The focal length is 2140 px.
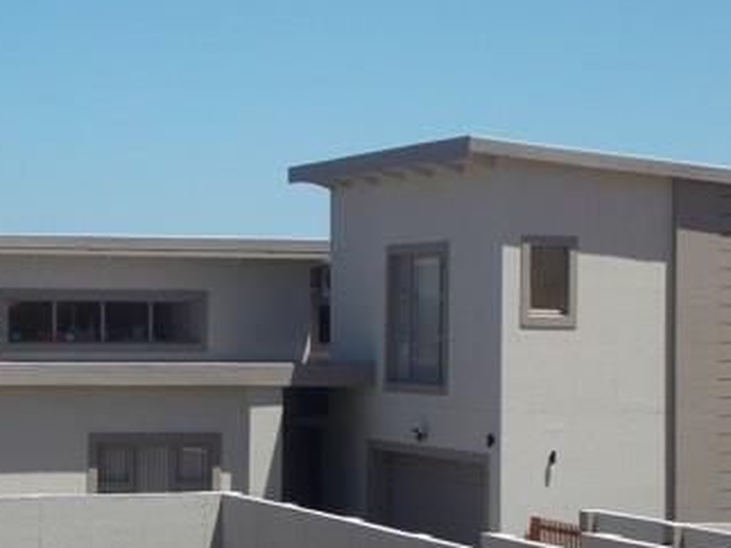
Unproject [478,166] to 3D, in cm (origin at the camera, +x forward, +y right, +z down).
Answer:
(2484, 130, -124)

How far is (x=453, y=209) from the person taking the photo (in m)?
25.5

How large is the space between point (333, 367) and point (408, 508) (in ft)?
6.58

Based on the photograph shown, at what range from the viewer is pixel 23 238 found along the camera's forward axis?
90.9 feet

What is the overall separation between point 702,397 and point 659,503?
1347 millimetres

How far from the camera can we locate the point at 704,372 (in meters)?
25.2

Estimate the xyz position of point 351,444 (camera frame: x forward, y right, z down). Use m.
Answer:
(28.04, -0.18, 2.24)

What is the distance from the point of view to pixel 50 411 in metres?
27.2

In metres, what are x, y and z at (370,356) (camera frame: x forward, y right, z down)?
(27.44, 0.06, 1.06)

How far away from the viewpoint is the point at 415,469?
87.2 ft

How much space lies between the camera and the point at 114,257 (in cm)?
2840

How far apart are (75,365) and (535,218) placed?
6270mm

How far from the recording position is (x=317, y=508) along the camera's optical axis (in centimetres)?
2927

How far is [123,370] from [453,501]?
4.61 meters

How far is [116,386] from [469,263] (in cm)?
512

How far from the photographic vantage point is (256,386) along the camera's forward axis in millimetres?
27384

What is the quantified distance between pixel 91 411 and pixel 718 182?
8.43 meters

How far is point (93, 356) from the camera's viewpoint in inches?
1126
